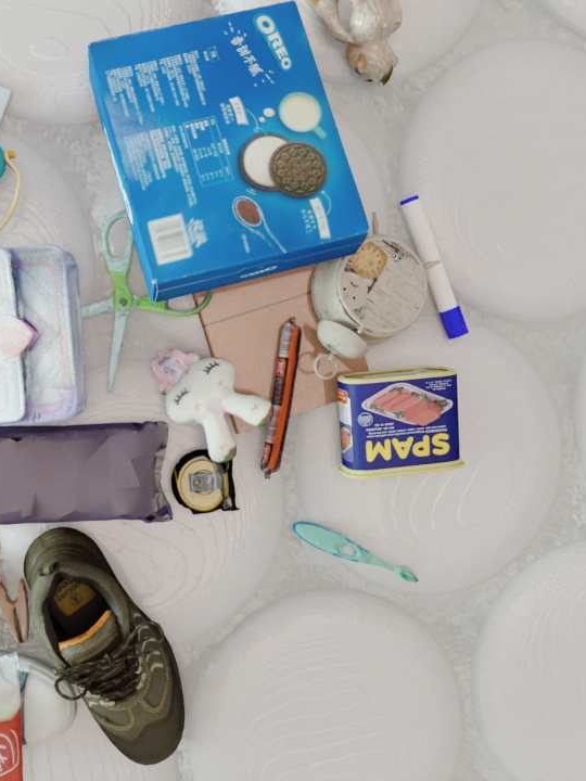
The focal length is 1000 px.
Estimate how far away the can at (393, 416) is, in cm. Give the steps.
Edge pixels: (338, 421), (458, 421)
Real span across the line of sight ≈ 11.3 cm
Apparent span = 458 − 338 = 120 px
Depth = focal length × real span ÷ apparent span = 1000 × 11.3 ÷ 120 = 94.2 cm
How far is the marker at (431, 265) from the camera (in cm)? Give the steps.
Edge pixels: (407, 197), (459, 337)
Real span across the line of sight ≈ 14.4 cm
Apparent span = √((459 − 407)² + (337 − 197)²) = 149 px
Depth = focal length × real span ÷ apparent span = 1000 × 14.4 ÷ 149 = 96.6 cm
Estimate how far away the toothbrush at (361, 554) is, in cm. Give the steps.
Edge pixels: (293, 526), (417, 580)
Real span across the line of sight ≈ 13.1 cm
Apparent span = √((417 − 293)² + (580 − 526)²) = 135 px
Depth = focal length × real span ÷ apparent span = 1000 × 13.1 ÷ 135 = 97.0 cm
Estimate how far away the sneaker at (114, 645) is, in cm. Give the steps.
Edge pixels: (27, 551), (177, 746)
Real span across the line of sight ≈ 21.7 cm
Apparent span = √((177 − 27)² + (746 − 551)²) = 246 px
Depth = focal length × real span ÷ apparent span = 1000 × 21.7 ÷ 246 = 88.2 cm
